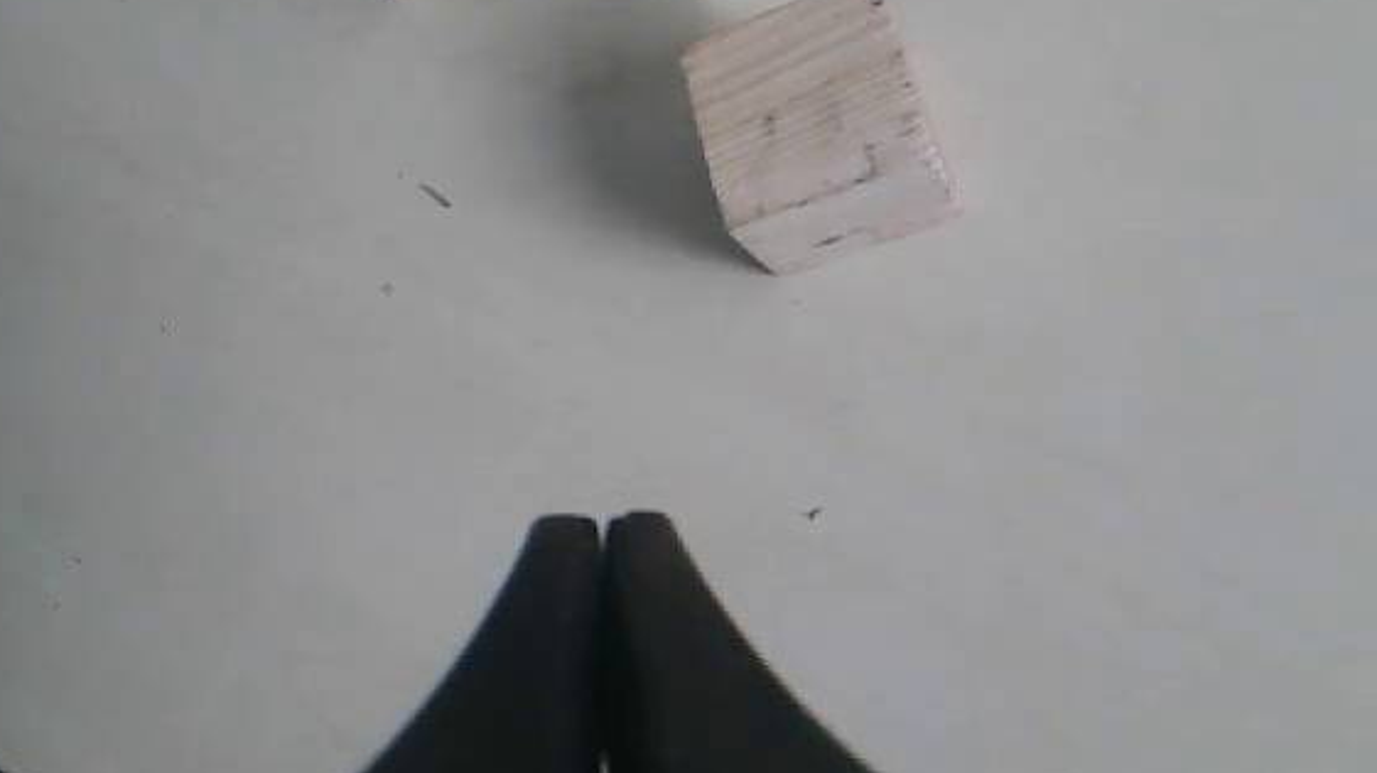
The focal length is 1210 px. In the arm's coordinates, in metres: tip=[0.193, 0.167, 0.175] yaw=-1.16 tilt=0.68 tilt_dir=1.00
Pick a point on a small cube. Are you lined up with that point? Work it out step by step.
Small cube: at (823, 158)
Going straight down, the gripper lands at: (910, 551)
Error right in the picture ≈ -0.009 m
Error up in the picture ≈ 0.090 m
Picture right, in the arm's axes = (cos(yaw), sin(yaw)) = (cos(-1.16), sin(-1.16)) = (0.399, -0.917)
Picture up, in the arm's axes = (-sin(yaw), cos(yaw)) = (0.917, 0.399)
Move = error right × picture right + error up × picture up = -0.009 × (0.399, -0.917) + 0.090 × (0.917, 0.399) = (0.079, 0.044) m
Goal = tip + move = (0.193, 0.167) + (0.079, 0.044) = (0.272, 0.211) m
Distance to move = √(0.079² + 0.044²) = 0.090 m
Lined up (within 0.02 m)? 0.090 ≥ 0.02, so no
